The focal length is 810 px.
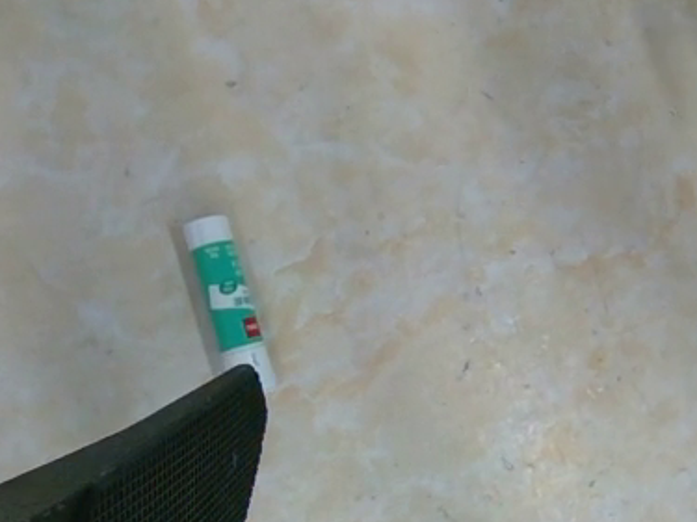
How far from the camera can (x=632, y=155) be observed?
431mm

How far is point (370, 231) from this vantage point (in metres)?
0.399

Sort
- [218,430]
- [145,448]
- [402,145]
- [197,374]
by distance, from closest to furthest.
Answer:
[145,448] < [218,430] < [197,374] < [402,145]

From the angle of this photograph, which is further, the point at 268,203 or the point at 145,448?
the point at 268,203

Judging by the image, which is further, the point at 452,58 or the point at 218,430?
the point at 452,58

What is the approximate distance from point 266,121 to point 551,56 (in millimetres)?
159

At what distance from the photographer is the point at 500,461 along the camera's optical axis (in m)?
0.390

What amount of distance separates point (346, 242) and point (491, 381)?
3.92 inches

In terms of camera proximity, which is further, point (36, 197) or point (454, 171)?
point (454, 171)

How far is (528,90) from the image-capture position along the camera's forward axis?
427 mm

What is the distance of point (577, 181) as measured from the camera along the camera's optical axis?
0.422 metres

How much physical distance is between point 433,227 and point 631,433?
0.150 m

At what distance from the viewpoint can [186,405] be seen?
127mm

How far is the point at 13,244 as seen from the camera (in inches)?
14.71

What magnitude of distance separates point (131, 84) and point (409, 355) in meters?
0.180

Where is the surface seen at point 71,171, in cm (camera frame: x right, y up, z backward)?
(-11.9, 3.9, -38.3)

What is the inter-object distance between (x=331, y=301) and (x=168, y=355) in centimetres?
7.6

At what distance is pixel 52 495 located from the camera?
0.093 metres

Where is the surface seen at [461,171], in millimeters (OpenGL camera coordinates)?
(59, 46, -413)

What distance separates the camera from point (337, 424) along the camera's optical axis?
381 mm

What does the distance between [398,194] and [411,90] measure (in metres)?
0.056

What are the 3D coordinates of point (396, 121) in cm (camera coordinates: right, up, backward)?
(2.6, 7.1, -41.2)

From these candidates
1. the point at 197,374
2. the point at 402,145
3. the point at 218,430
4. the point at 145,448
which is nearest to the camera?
the point at 145,448
